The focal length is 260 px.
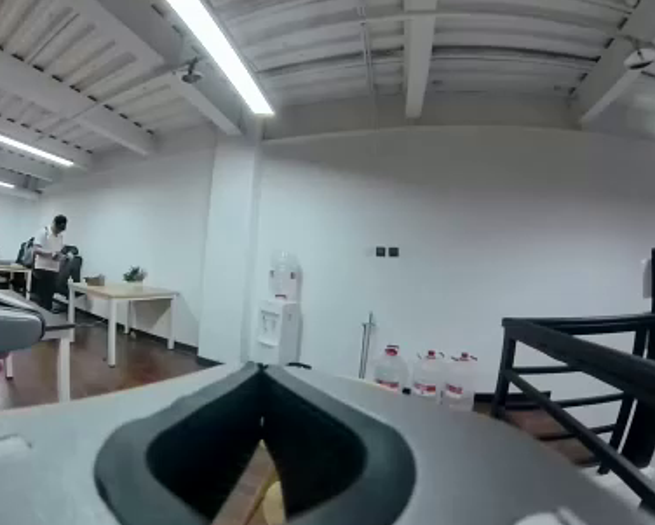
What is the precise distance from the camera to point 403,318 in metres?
2.323

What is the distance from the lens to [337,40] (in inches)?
64.25

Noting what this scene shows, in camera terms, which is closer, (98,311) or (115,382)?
(115,382)

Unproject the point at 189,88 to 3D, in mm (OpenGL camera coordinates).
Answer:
(-1031, 1381, -1587)

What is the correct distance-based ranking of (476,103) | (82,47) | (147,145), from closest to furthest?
(82,47) → (476,103) → (147,145)

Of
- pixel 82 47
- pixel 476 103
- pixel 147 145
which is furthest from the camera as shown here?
pixel 147 145

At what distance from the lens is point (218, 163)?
8.021ft

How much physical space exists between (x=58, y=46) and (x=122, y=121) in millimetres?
1257

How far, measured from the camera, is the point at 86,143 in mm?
2669

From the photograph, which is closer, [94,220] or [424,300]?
[424,300]

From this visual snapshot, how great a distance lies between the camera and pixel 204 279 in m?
2.420

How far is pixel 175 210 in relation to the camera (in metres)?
2.708

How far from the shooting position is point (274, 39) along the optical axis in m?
1.233

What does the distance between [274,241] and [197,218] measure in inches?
38.40

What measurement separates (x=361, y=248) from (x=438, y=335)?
1.010 metres

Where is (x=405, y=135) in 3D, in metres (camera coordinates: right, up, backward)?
(0.774, 1.179, -2.347)

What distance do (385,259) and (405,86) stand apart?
156.8cm

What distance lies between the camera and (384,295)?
2.362 m

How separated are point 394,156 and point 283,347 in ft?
6.600

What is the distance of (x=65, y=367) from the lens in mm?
840

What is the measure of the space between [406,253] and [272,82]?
1990 millimetres

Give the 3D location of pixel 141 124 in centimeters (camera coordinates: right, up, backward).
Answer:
(-227.6, 175.2, -247.1)

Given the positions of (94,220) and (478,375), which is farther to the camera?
(94,220)
